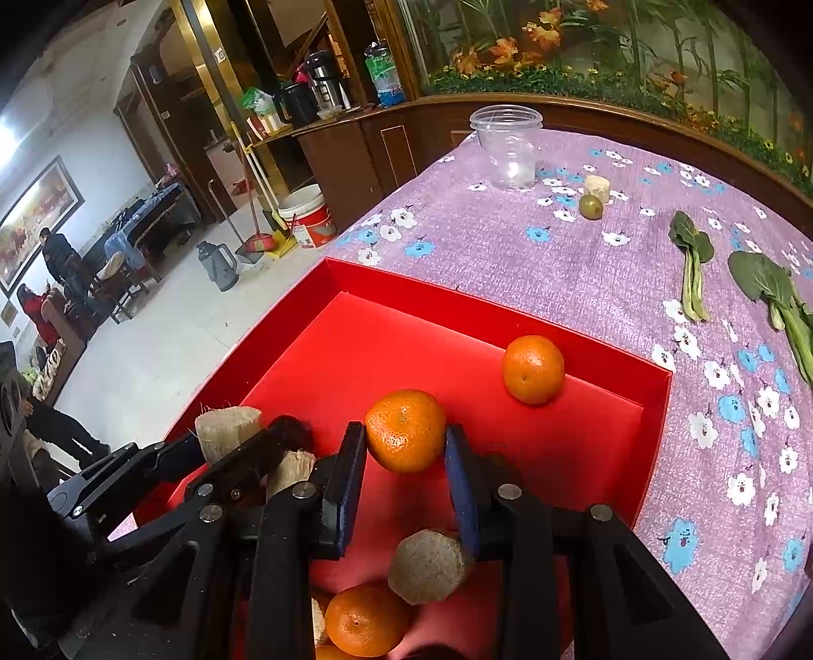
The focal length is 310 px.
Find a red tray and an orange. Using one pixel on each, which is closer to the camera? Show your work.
Red tray: pixel (354, 333), depth ~ 21.1 cm
Orange: pixel (405, 425), depth ~ 11.1 cm
Depths: 11.1 < 21.1
Closer to the camera: orange
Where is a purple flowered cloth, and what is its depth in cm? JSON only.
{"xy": [628, 294], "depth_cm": 17.6}
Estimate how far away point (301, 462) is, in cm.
14.0
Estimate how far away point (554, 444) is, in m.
0.135
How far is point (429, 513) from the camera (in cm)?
13.1
